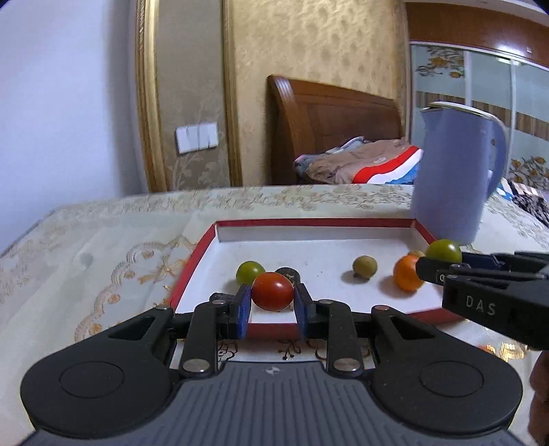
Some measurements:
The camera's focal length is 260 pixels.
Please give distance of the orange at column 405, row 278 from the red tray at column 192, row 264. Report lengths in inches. Approx. 9.9 in
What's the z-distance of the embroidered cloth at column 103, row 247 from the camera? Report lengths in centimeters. Approx. 38.7 cm
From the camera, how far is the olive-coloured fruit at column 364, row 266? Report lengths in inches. Approx. 11.6 in
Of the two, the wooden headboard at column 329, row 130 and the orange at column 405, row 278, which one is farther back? The wooden headboard
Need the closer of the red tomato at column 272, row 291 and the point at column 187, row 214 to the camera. The red tomato at column 272, row 291
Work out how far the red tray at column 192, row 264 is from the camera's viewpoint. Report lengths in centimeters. Approx. 29.8 cm
